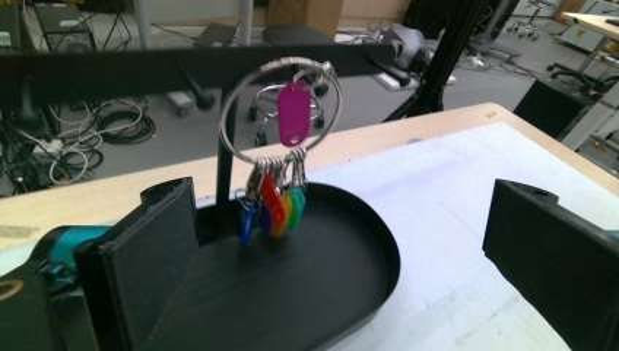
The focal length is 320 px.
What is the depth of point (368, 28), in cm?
297.5
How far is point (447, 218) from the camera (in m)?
0.40
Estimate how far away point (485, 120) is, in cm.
66.5
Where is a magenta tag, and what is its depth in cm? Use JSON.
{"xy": [295, 95], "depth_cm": 19.1}
